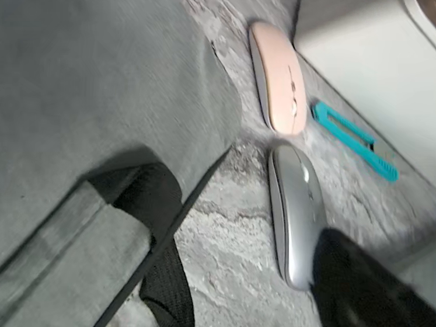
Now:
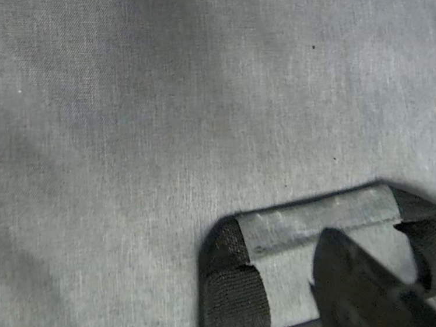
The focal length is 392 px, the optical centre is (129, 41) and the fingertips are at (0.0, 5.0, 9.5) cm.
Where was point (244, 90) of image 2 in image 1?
out of view
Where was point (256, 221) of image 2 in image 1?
out of view
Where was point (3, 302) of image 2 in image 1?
out of view
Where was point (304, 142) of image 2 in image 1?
out of view
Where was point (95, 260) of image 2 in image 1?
out of view
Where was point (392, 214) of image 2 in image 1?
[98, 204]
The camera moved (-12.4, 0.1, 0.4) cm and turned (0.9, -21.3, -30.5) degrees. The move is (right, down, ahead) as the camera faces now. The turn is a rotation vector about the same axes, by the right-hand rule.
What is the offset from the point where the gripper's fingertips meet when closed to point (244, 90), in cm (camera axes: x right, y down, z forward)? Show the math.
Same point in image 1: out of view, so can't triangulate
Estimated depth ≈ 19.9 cm
Right of the camera ≈ 5.9 cm
Down from the camera ≈ 2.3 cm
From the fingertips = (right, down, depth) - fingertips = (5.9, 2.3, 19.9) - (0.0, 5.0, 9.5) = (5.9, -2.7, 10.4) cm
Would closing now pinch that exact spot? no
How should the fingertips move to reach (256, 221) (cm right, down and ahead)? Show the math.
Same point in image 1: out of view, so can't triangulate
Estimated depth ≈ 19.2 cm
Right of the camera ≈ 6.2 cm
Down from the camera ≈ 8.2 cm
From the fingertips = (right, down, depth) - fingertips = (6.2, 8.2, 19.2) - (0.0, 5.0, 9.5) = (6.2, 3.2, 9.7) cm
Would closing now pinch that exact spot? no
